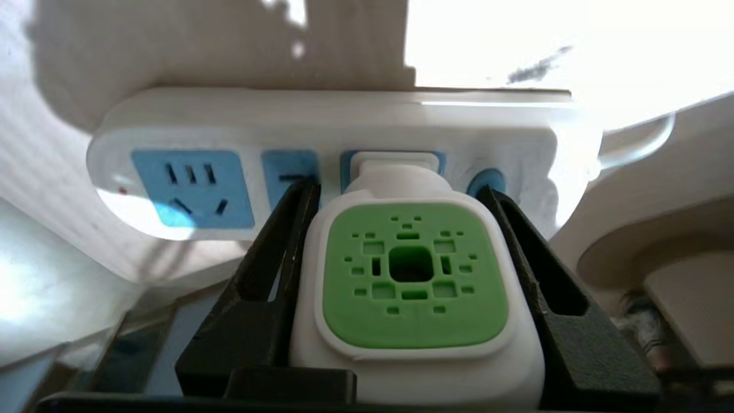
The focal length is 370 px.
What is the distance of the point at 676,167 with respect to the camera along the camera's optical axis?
1.072 metres

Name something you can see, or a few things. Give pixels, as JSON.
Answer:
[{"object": "round blue button", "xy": [486, 182]}, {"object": "strip", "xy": [321, 127]}]

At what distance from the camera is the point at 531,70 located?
124 millimetres

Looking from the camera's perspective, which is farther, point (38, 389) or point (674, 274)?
point (38, 389)

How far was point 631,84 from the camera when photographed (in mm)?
132

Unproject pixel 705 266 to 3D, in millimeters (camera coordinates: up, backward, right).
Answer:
(-191, -1162, 1074)

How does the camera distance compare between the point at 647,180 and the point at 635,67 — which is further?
the point at 647,180

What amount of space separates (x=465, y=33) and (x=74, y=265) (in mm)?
1741

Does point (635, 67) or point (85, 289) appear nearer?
point (635, 67)

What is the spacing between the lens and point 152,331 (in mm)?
1545

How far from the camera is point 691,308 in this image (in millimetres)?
1130

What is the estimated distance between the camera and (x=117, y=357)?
60.72 inches

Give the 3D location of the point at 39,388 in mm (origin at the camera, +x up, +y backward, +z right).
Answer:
(-819, -1644, -1483)

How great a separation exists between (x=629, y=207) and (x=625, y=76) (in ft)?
4.243

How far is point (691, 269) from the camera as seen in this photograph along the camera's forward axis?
118.0 centimetres

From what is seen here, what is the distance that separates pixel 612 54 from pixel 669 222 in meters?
1.427

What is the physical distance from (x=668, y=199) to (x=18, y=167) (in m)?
1.483

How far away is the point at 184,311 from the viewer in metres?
1.484
